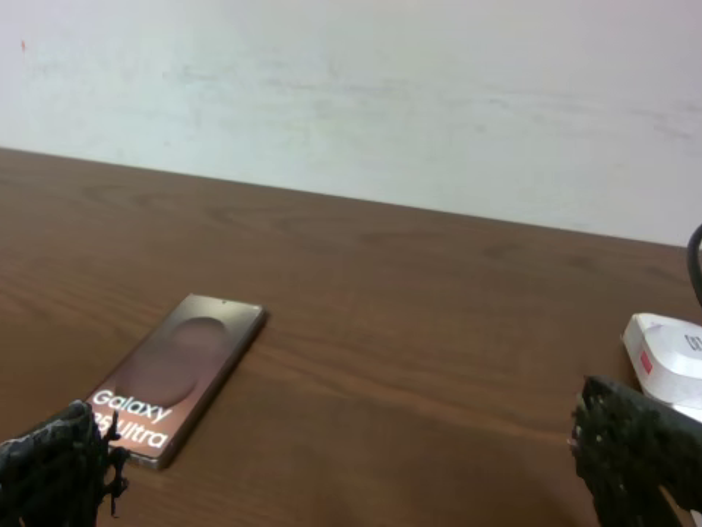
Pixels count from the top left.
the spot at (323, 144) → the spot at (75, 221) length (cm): 32.0
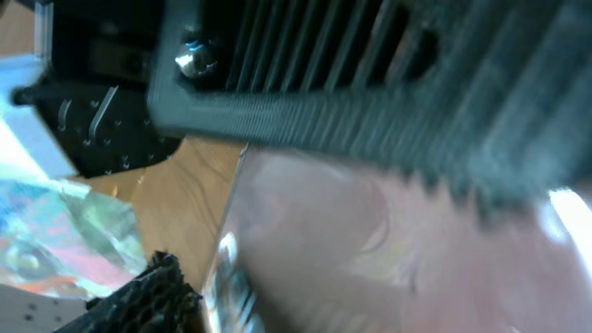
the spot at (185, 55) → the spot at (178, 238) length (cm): 58.9
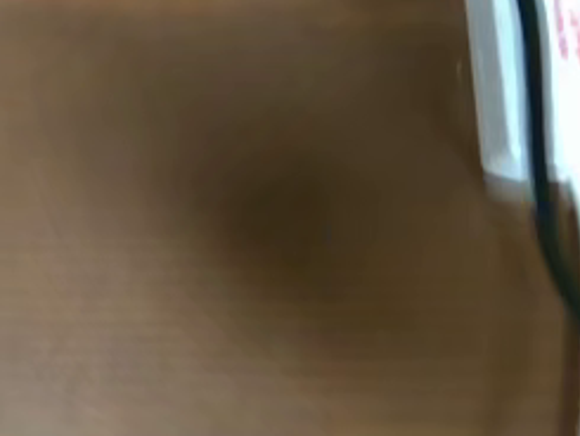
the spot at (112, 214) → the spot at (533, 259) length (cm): 15.4
